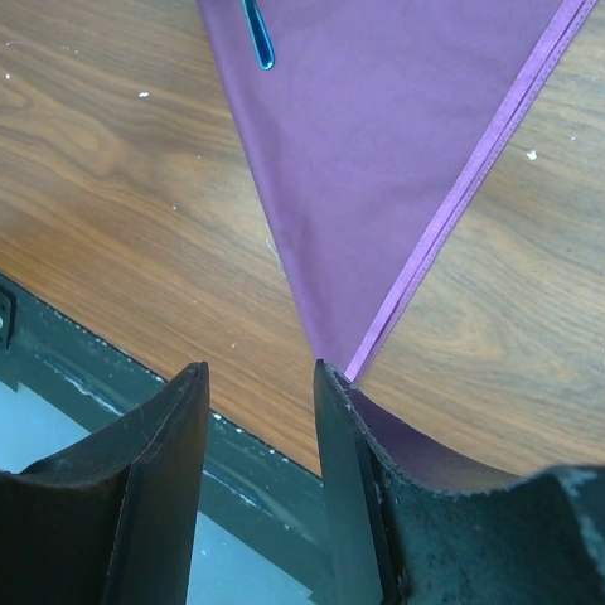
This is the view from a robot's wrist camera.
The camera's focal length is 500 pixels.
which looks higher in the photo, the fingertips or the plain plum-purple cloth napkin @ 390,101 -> the plain plum-purple cloth napkin @ 390,101
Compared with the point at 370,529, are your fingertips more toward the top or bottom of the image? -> top
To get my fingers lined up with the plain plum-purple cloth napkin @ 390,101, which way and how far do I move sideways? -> 7.9 centimeters to the right
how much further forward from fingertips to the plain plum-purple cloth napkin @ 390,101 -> 21.3 centimeters
